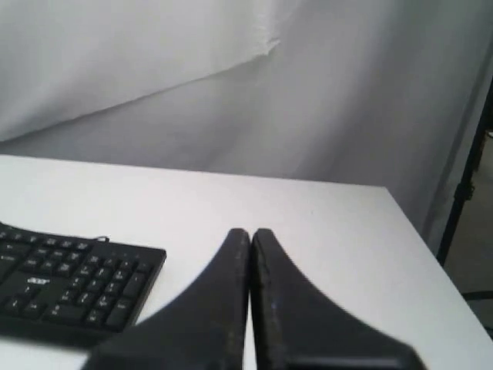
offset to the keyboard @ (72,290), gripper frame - 17.6cm left, 17.9cm down and 22.5cm forward.
